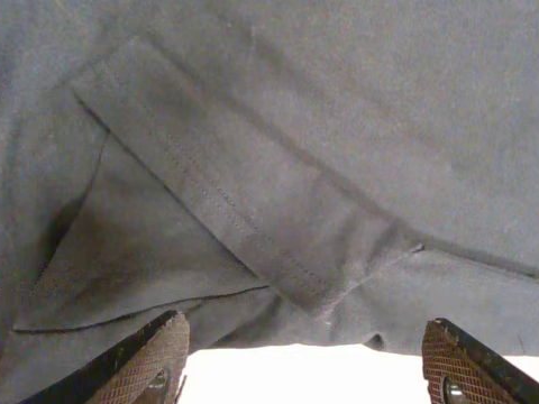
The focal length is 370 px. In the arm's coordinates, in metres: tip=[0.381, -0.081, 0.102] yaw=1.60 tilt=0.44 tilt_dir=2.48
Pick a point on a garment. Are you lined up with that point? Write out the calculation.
Garment: at (321, 173)
Where the gripper would land: (249, 239)
Gap right in the image ≈ 0.041 m
Gap up in the image ≈ 0.037 m
Image right, in the arm's axes = (cos(yaw), sin(yaw)) = (cos(1.60), sin(1.60)) = (-0.029, 1.000)
Image up, in the arm's axes = (-sin(yaw), cos(yaw)) = (-1.000, -0.029)
Move = gap right * image right + gap up * image up = 0.041 * (-0.029, 1.000) + 0.037 * (-1.000, -0.029) = (-0.038, 0.040) m
Target = tip + move = (0.381, -0.081) + (-0.038, 0.040) = (0.343, -0.041) m
Distance to move = sqrt((-0.038)^2 + 0.040^2) = 0.055 m
Lined up (within 0.02 m)? 0.055 >= 0.02, so no
